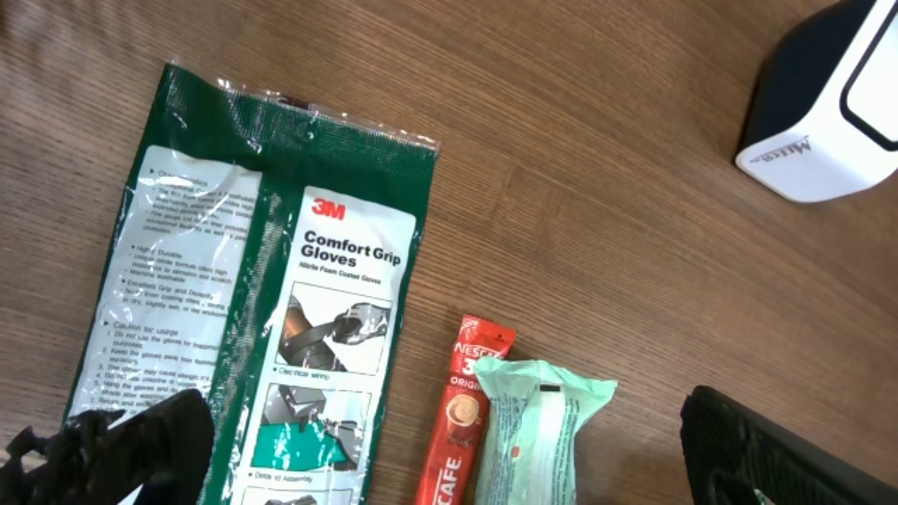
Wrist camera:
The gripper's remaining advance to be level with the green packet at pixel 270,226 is 5 inches.
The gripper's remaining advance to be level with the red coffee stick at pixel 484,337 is 5 inches.
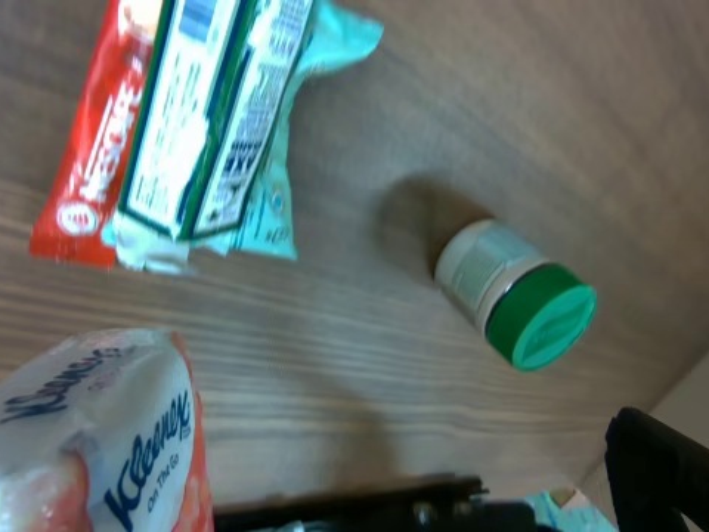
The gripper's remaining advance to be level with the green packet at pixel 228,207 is 3 inches.
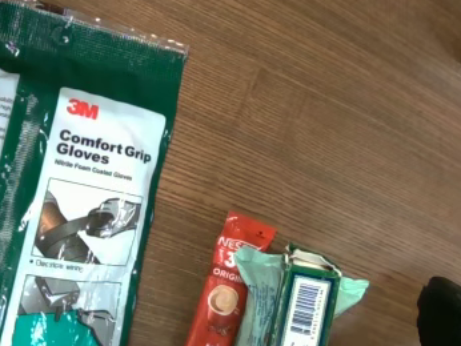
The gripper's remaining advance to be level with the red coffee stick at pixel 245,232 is 5 inches.
